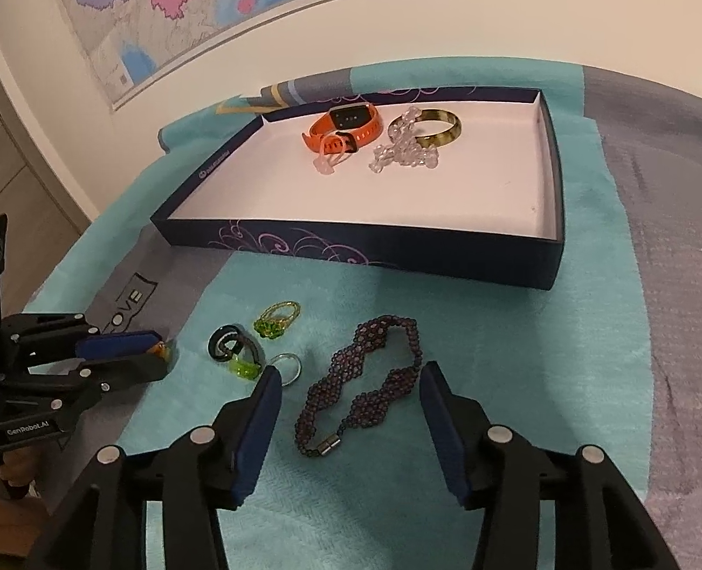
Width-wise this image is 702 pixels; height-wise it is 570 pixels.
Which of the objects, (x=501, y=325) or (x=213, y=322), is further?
(x=213, y=322)

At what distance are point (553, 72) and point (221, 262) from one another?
1.127 feet

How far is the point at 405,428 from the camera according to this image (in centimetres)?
11.7

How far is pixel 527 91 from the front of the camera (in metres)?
0.208

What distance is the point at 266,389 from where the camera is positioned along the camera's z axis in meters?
0.103

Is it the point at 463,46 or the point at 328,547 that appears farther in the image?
the point at 463,46

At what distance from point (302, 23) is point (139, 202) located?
0.319 meters

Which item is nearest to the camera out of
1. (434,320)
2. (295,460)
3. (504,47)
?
(295,460)

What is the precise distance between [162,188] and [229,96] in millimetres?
185

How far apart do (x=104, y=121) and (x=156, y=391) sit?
837mm

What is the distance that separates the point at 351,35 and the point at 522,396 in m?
0.383

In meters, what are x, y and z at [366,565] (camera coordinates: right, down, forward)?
(0.006, 0.098, 0.085)

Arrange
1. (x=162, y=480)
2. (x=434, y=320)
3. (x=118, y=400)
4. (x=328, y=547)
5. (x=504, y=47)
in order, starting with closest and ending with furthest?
(x=162, y=480), (x=328, y=547), (x=434, y=320), (x=118, y=400), (x=504, y=47)

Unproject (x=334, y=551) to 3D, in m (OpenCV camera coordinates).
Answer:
(-0.006, 0.097, 0.091)

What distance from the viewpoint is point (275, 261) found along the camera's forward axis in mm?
204

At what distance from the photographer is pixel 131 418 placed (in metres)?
0.155

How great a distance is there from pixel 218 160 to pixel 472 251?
0.273 meters

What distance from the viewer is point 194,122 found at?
0.471 m

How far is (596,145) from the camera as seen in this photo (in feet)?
0.603

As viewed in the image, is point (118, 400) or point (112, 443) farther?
point (118, 400)

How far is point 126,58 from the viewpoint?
41.7cm

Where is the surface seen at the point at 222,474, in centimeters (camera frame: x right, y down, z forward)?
(-3.1, 4.5, 6.5)

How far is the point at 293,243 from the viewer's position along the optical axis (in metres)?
0.187
